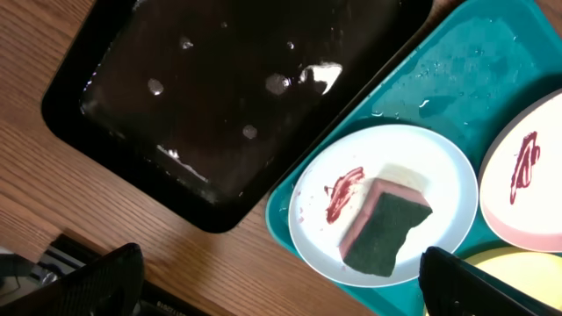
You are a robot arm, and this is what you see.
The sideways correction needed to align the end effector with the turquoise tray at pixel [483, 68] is 18 cm right.
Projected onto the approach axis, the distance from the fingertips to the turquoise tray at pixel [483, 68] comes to 19 cm.
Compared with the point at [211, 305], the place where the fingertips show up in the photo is higher.
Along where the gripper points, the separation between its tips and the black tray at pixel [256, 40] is 19 cm.
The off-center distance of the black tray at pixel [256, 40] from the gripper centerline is 2 cm left.
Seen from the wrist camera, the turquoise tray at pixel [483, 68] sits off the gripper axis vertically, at 3 cm up.
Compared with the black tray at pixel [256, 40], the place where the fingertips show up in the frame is lower.
